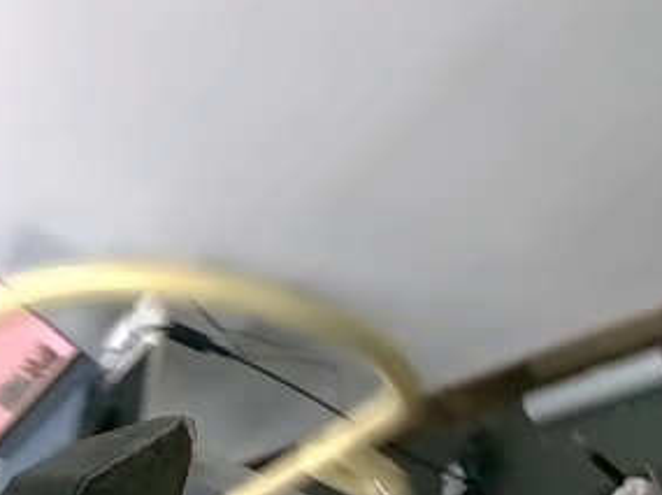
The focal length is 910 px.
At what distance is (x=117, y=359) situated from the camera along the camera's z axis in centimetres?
121.0

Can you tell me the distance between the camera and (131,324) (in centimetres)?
123.7

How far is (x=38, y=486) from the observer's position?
79 mm

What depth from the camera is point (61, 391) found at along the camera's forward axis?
4.250 ft
